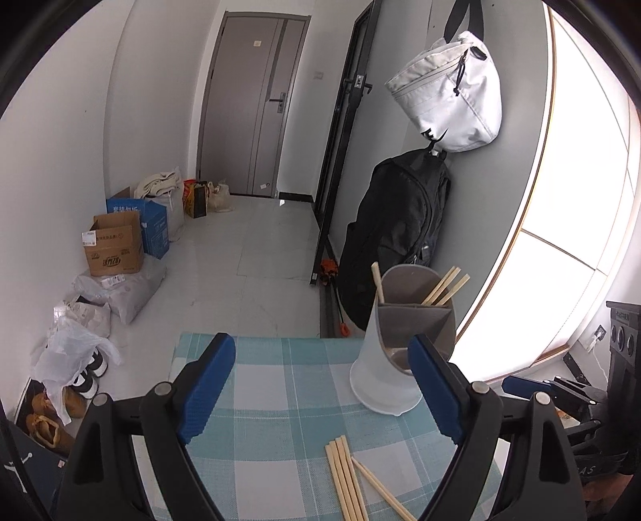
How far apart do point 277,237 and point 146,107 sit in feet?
4.225

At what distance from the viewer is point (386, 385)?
0.260 metres

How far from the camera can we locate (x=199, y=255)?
4.193 feet

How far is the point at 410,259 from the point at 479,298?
170 millimetres

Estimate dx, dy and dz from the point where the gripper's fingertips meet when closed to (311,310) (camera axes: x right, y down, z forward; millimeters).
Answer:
(-37, 127, 953)

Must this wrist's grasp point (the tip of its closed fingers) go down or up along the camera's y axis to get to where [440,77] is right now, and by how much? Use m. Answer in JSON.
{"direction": "up", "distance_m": 0.360}

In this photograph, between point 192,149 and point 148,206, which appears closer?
point 148,206

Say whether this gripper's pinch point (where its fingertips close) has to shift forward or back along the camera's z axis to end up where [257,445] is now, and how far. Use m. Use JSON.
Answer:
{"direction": "forward", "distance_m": 0.097}

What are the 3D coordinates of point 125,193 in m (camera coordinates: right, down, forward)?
(-1.078, -0.445, 0.998)

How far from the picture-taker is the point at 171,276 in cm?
107.5

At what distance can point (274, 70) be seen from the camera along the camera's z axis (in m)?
1.687

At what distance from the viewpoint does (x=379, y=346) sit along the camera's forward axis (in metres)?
0.248

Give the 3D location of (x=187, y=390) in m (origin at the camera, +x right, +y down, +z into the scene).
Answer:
(-0.044, 0.039, 0.067)

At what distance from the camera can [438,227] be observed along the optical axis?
49.2 centimetres

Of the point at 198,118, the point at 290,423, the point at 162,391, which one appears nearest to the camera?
the point at 162,391

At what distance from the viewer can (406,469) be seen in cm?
21.9

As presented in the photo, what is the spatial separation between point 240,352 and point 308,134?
2278 mm

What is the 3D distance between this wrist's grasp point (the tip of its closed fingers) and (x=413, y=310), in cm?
18.1

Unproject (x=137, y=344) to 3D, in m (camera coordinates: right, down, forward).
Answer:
(-0.674, 0.263, 0.703)

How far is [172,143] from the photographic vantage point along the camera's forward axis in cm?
152.9

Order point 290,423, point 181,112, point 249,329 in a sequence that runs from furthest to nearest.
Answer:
point 181,112
point 249,329
point 290,423

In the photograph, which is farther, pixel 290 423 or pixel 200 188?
pixel 200 188

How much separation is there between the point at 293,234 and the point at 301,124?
1184mm

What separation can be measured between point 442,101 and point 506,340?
25.44 inches

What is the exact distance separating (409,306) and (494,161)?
1.172ft

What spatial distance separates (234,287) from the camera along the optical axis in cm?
112.1

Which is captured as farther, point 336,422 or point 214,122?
point 214,122
